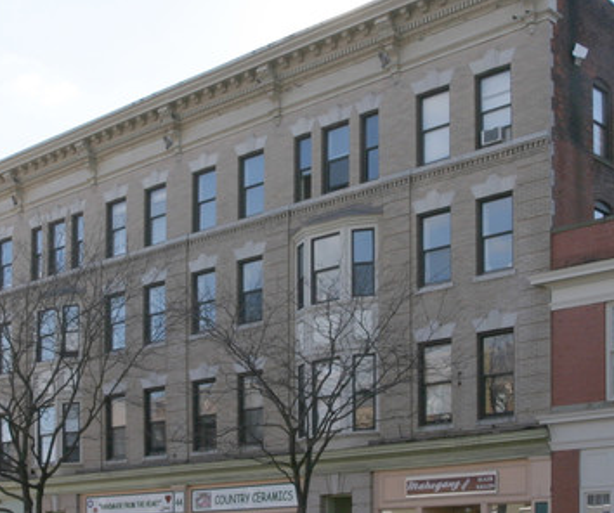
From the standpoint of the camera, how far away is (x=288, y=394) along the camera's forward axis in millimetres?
29923

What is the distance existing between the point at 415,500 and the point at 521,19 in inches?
425

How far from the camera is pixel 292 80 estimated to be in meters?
32.6

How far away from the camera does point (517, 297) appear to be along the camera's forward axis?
27.1 m

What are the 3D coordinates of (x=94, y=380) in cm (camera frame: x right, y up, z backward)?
(-621, -363, -3751)

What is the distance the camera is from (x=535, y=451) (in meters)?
26.4

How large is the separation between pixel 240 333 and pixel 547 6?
36.9 ft

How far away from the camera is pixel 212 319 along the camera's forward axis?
34.0 meters

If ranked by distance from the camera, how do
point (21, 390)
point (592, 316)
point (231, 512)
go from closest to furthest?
point (592, 316) < point (231, 512) < point (21, 390)

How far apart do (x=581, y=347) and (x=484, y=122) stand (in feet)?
18.6

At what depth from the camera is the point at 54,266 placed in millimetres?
39537

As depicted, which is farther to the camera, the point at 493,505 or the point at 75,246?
the point at 75,246

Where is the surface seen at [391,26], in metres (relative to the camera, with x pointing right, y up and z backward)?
(1.96, 5.36, -30.05)

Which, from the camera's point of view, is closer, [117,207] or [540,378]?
[540,378]

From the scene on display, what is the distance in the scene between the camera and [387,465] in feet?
95.4

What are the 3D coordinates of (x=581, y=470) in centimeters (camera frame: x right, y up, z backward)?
(551, -429, -2558)

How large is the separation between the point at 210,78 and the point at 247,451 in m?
9.86

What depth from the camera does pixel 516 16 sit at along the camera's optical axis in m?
27.8

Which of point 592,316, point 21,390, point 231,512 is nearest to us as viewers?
point 592,316

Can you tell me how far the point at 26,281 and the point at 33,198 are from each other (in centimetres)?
289

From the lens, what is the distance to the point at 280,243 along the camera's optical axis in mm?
32429

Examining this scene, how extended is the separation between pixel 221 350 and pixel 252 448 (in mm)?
2811

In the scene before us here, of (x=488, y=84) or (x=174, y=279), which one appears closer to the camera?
(x=488, y=84)
